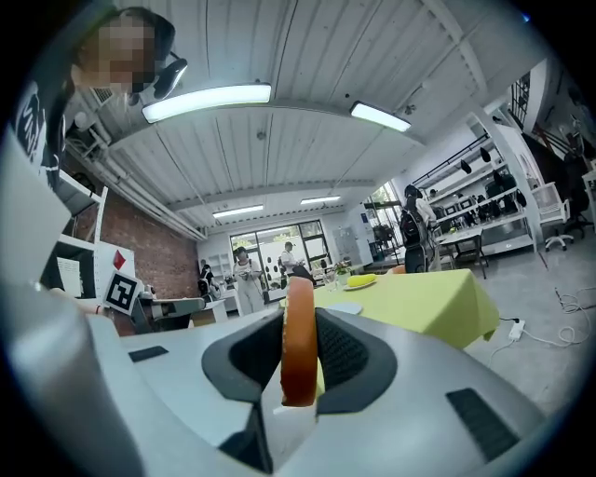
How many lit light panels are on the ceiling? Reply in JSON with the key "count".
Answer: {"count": 4}
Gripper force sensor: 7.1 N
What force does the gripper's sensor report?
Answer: 7.1 N
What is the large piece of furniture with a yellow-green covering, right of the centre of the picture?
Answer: A table with a tablecloth
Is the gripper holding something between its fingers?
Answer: Yes, the gripper is holding something between its fingers.
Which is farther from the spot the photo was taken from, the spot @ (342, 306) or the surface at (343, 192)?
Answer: Farther: the surface at (343, 192)
